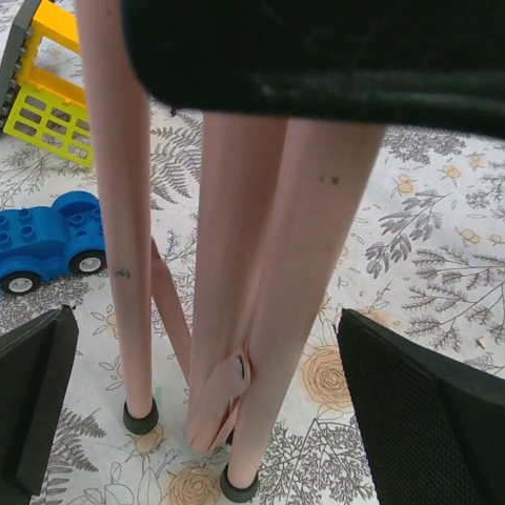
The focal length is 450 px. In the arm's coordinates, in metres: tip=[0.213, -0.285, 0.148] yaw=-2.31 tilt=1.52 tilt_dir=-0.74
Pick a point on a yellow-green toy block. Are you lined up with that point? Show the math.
Yellow-green toy block: pixel (35, 123)
Spot straight below the gripper: (208, 434)
Gap right in the picture ≈ -0.141 m
Gap up in the picture ≈ 0.237 m
Picture right, in the arm's axes = (cos(yaw), sin(yaw)) = (cos(-2.31), sin(-2.31)) = (-0.674, -0.739)
Picture up, in the arm's axes = (-sin(yaw), cos(yaw)) = (0.739, -0.674)
Move = gap right * picture right + gap up * picture up = -0.141 * (-0.674, -0.739) + 0.237 * (0.739, -0.674) = (0.270, -0.056) m
Target = tip + move = (0.213, -0.285) + (0.270, -0.056) = (0.483, -0.341) m
Length of the move = sqrt(0.270^2 + (-0.056)^2) = 0.276 m
Lined up (within 0.02 m)? 0.276 >= 0.02, so no
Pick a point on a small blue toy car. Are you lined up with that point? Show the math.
Small blue toy car: pixel (40, 242)
Spot straight below the gripper: (208, 434)
Gap right in the picture ≈ -0.109 m
Gap up in the picture ≈ 0.113 m
Picture right, in the arm's axes = (cos(yaw), sin(yaw)) = (cos(-2.31), sin(-2.31)) = (-0.674, -0.739)
Picture up, in the arm's axes = (-sin(yaw), cos(yaw)) = (0.739, -0.674)
Move = gap right * picture right + gap up * picture up = -0.109 * (-0.674, -0.739) + 0.113 * (0.739, -0.674) = (0.157, 0.004) m
Target = tip + move = (0.213, -0.285) + (0.157, 0.004) = (0.370, -0.281) m
Length of the move = sqrt(0.157^2 + 0.004^2) = 0.157 m
Lined up (within 0.02 m)? 0.157 >= 0.02, so no
